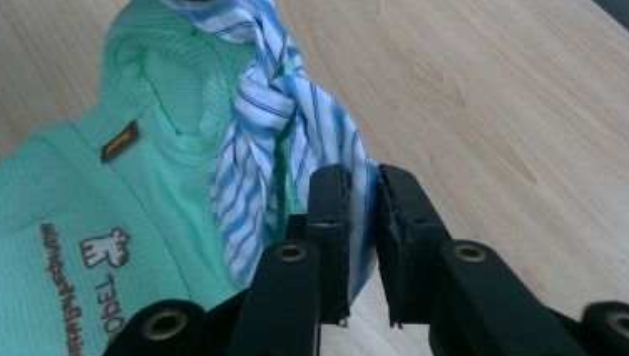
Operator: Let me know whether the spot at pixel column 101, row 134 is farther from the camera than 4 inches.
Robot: yes
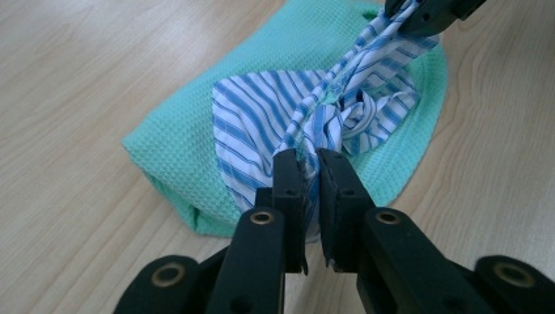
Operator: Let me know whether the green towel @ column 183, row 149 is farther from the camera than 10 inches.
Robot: no
